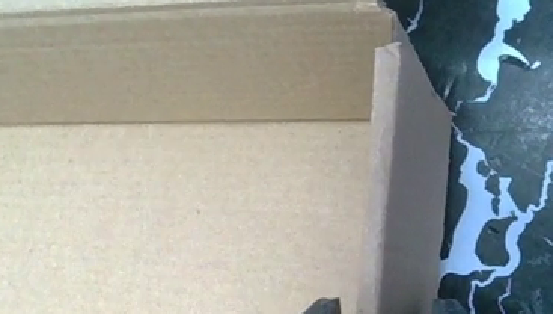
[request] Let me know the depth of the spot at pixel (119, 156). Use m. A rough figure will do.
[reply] 0.22
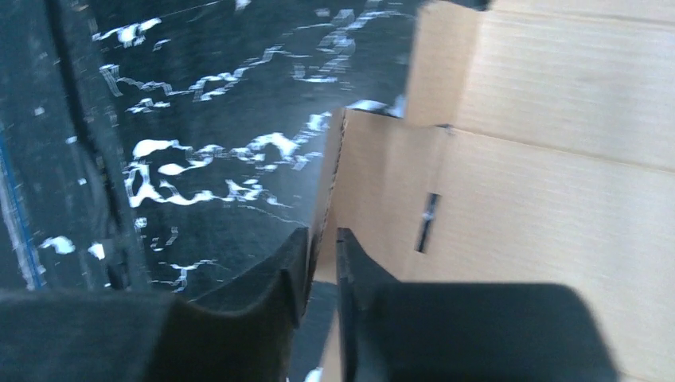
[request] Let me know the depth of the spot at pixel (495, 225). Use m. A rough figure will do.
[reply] 0.15
